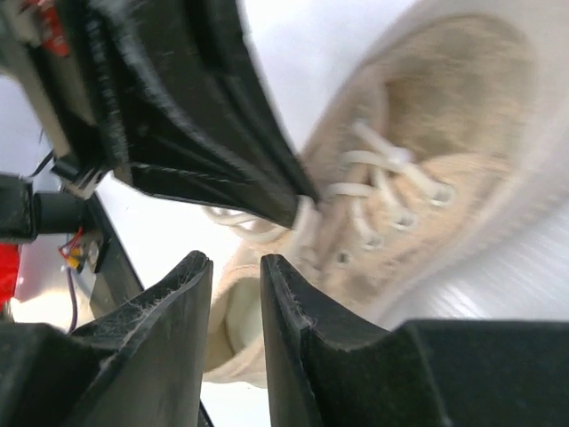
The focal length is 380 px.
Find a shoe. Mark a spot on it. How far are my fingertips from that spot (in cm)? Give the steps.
Where the fingertips would meet: at (235, 259), depth ≈ 14.9 cm
Shoe: at (465, 132), depth ≈ 14.6 cm
Ahead = object depth - fingertip depth = 14.6 - 14.9 = -0.3 cm
Right of the fingertips ≈ 8.9 cm
Down from the fingertips ≈ -4.9 cm
Distance = √(ahead² + right² + down²) = √((-0.3)² + 8.9² + (-4.9)²) = 10.2 cm
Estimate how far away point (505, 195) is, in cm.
12.9
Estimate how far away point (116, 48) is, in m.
0.10
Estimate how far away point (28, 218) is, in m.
0.49
